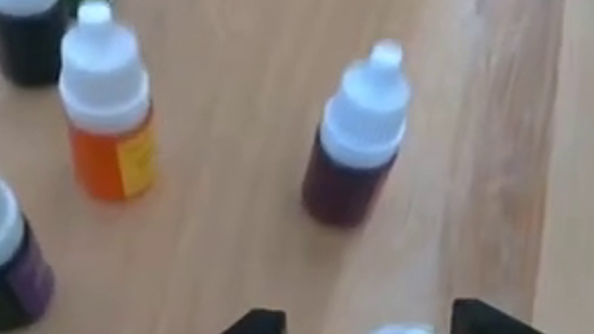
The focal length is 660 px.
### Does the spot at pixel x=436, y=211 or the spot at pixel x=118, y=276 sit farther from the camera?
the spot at pixel x=436, y=211

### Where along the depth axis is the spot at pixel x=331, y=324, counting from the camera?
14.3 centimetres

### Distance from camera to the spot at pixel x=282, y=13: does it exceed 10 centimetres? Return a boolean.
true

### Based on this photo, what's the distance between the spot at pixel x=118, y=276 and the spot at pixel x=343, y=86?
6.4 centimetres

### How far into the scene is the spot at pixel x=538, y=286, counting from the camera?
15.7 centimetres

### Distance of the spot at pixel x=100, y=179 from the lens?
14.7 centimetres

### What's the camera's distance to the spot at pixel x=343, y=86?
13.5 centimetres

